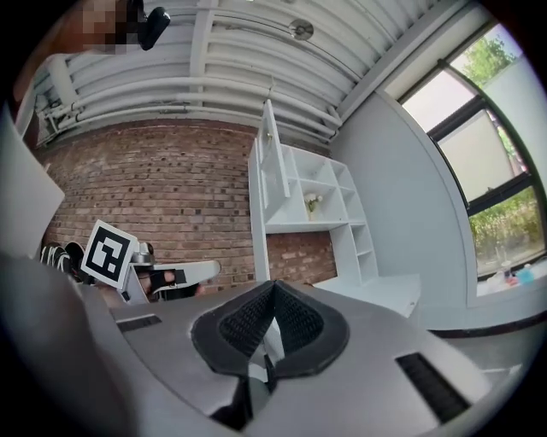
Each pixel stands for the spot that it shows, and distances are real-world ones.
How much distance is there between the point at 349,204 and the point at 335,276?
0.733 meters

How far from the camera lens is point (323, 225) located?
0.922 metres

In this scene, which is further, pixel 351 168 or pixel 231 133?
pixel 351 168

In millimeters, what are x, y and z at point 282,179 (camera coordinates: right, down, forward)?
(24, -128, 422)

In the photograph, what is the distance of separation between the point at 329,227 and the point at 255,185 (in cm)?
67.5

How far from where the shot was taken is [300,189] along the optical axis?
0.845 metres

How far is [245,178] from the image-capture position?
3.509 ft

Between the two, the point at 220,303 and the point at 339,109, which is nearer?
the point at 220,303

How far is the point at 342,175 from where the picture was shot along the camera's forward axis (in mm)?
1279

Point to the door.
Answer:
(271,166)

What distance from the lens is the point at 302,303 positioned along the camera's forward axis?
7.3 centimetres

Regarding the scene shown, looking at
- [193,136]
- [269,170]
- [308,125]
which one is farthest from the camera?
[308,125]

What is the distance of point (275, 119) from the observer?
132.3cm

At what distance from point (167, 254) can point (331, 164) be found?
157.3 centimetres

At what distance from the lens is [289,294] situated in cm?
8.8

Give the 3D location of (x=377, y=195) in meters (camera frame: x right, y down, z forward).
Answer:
(1.118, -0.239, 1.189)

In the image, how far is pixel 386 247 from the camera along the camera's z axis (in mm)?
1080

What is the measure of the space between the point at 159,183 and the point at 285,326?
1184mm
